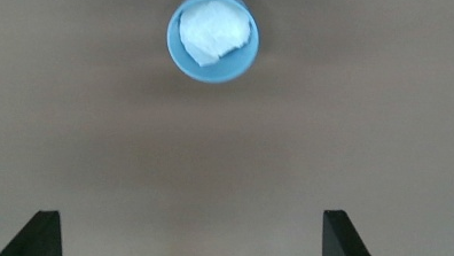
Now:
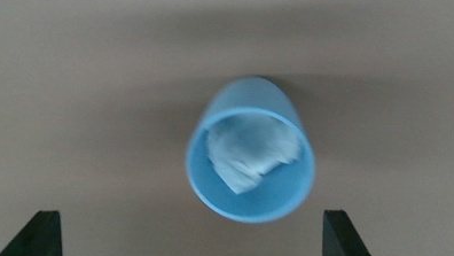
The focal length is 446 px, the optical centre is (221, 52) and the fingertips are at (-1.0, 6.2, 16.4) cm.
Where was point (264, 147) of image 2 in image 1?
[222, 35]
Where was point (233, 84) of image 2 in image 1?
out of view
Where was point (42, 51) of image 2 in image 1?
out of view
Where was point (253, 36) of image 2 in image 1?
out of view
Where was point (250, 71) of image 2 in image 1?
out of view
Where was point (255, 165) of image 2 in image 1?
[215, 49]
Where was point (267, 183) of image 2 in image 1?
[223, 61]
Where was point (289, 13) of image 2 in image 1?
out of view
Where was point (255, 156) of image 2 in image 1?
[215, 43]
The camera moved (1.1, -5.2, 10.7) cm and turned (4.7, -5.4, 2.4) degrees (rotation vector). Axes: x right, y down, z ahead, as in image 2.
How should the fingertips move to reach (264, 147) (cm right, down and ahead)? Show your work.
Match in image 1: (222, 35)
Lens distortion: small
With the camera's turn undone = (222, 35) rotated by (-4.7, 5.4, -2.4) degrees = (264, 71)
Parallax in y = 71 − 147 = -76 px
Pixels from centre = 71 − 52 = 19 px
Depth = (focal length × move down − pixels from centre × move ahead) ÷ parallax = (446 × (-5.2) − 19 × 10.7) ÷ (-76) = (-2319.2 − 203.3) ÷ (-76) = -2522.5 ÷ (-76) = 33.2 cm
Right of the camera = (x − centre x) × depth ÷ focal length = (264 − 221) × 33.2 ÷ 446 = 3.2 cm
Down from the camera = (y − centre y) × depth ÷ focal length = (147 − 52) × 33.2 ÷ 446 = 7.1 cm
From the fingertips = (right, down, depth) − fingertips = (3.2, 7.1, 33.2) − (-1.0, 6.2, 16.4) = (4.2, 0.9, 16.8) cm
Between the fingers? no
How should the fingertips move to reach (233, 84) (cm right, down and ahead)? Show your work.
Match in image 1: out of view, so can't triangulate
Depth ≈ 35.0 cm
Right of the camera = (x − centre x) × depth ÷ focal length = (233 − 221) × 35.0 ÷ 446 = 0.9 cm
Down from the camera = (y − centre y) × depth ÷ focal length = (84 − 52) × 35.0 ÷ 446 = 2.5 cm
From the fingertips = (right, down, depth) − fingertips = (0.9, 2.5, 35.0) − (-1.0, 6.2, 16.4) = (1.9, -3.7, 18.6) cm
Between the fingers? no
